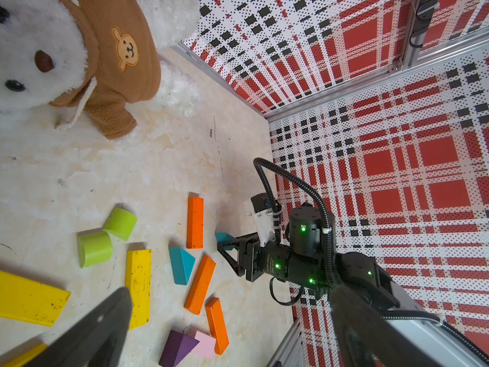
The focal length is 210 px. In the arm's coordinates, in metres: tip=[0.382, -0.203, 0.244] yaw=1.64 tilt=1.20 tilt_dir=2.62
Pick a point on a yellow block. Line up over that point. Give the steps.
Yellow block: pixel (10, 298)
Going straight down, the gripper lands at: (58, 287)
Offset right in the image ≈ -0.033 m
Offset up in the image ≈ -0.008 m
Image right, in the arm's axes = (cos(yaw), sin(yaw)) = (cos(1.64), sin(1.64)) = (-0.069, 0.998)
Image up, in the arm's axes = (-sin(yaw), cos(yaw)) = (-0.998, -0.069)
Move = offset right * image right + offset up * image up = -0.033 * (-0.069, 0.998) + (-0.008) * (-0.998, -0.069) = (0.010, -0.032) m
Goal = tip + move = (0.382, -0.203) + (0.010, -0.032) = (0.392, -0.235) m
Distance to move = sqrt(0.010^2 + (-0.032)^2) = 0.034 m
Already lined up (within 0.02 m)? 0.034 >= 0.02, so no
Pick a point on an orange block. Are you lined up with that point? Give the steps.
Orange block: pixel (195, 298)
Going straight down, the gripper lands at: (58, 287)
Offset right in the image ≈ 0.204 m
Offset up in the image ≈ -0.023 m
Image right, in the arm's axes = (cos(yaw), sin(yaw)) = (cos(1.64), sin(1.64)) = (-0.069, 0.998)
Image up, in the arm's axes = (-sin(yaw), cos(yaw)) = (-0.998, -0.069)
Move = offset right * image right + offset up * image up = 0.204 * (-0.069, 0.998) + (-0.023) * (-0.998, -0.069) = (0.009, 0.205) m
Goal = tip + move = (0.382, -0.203) + (0.009, 0.205) = (0.391, 0.002) m
Distance to move = sqrt(0.009^2 + 0.205^2) = 0.205 m
Lined up (within 0.02 m)? 0.205 >= 0.02, so no
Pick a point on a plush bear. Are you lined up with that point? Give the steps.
Plush bear: pixel (24, 54)
Going straight down, the gripper lands at: (58, 287)
Offset right in the image ≈ -0.090 m
Offset up in the image ≈ 0.152 m
Image right, in the arm's axes = (cos(yaw), sin(yaw)) = (cos(1.64), sin(1.64)) = (-0.069, 0.998)
Image up, in the arm's axes = (-sin(yaw), cos(yaw)) = (-0.998, -0.069)
Move = offset right * image right + offset up * image up = -0.090 * (-0.069, 0.998) + 0.152 * (-0.998, -0.069) = (-0.145, -0.100) m
Goal = tip + move = (0.382, -0.203) + (-0.145, -0.100) = (0.237, -0.303) m
Distance to move = sqrt((-0.145)^2 + (-0.100)^2) = 0.176 m
Lined up (within 0.02 m)? 0.176 >= 0.02, so no
